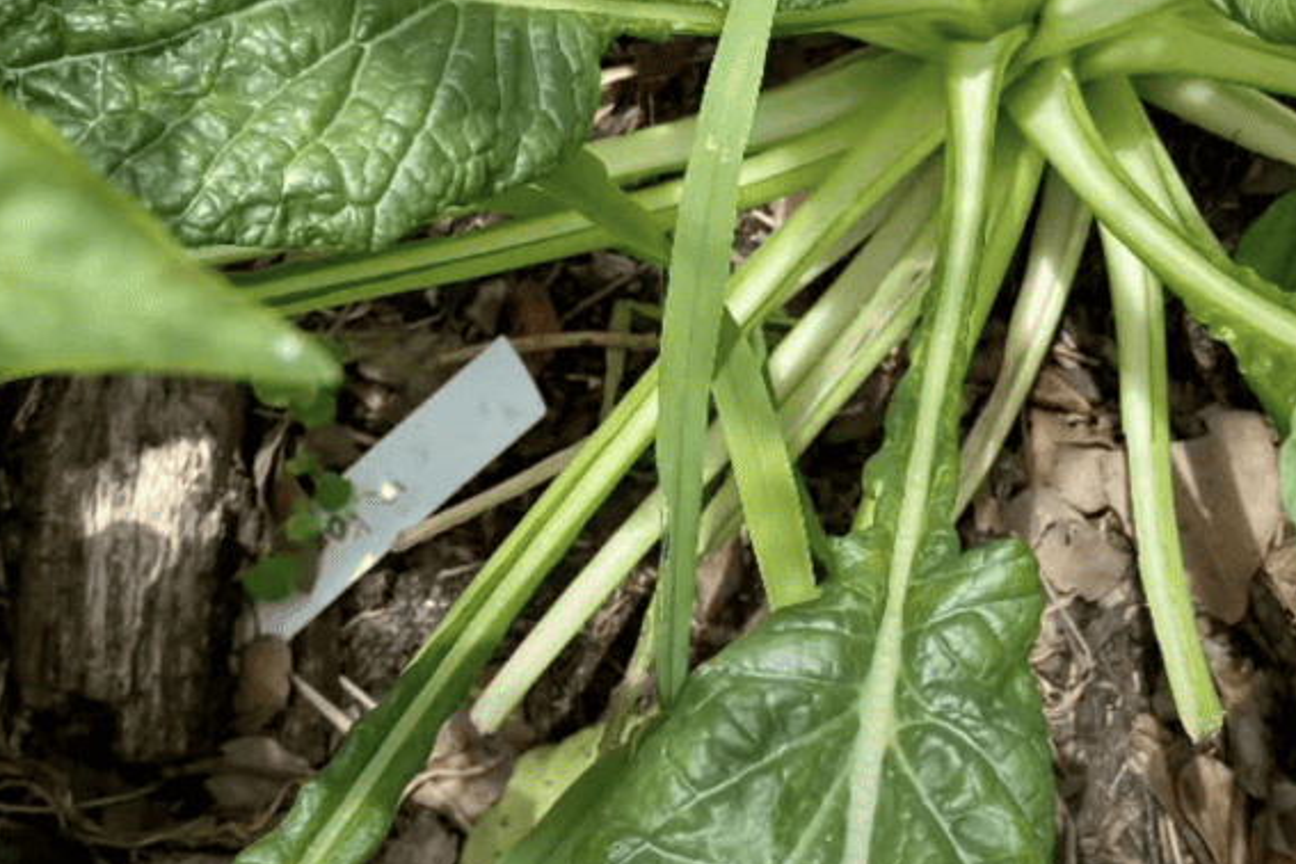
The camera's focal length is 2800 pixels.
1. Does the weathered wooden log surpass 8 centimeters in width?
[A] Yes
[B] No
B
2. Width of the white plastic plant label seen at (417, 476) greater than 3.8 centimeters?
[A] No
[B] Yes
A
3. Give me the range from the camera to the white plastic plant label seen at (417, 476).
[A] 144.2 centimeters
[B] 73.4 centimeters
B
